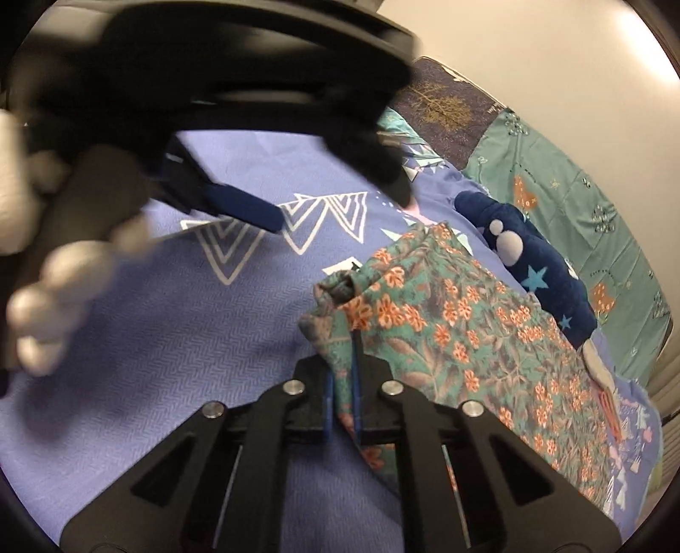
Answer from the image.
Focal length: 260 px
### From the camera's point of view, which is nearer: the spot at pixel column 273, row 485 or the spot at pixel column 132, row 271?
the spot at pixel column 273, row 485

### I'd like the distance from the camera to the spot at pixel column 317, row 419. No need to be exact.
0.07 metres

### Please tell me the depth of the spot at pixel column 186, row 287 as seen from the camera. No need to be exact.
0.13 metres

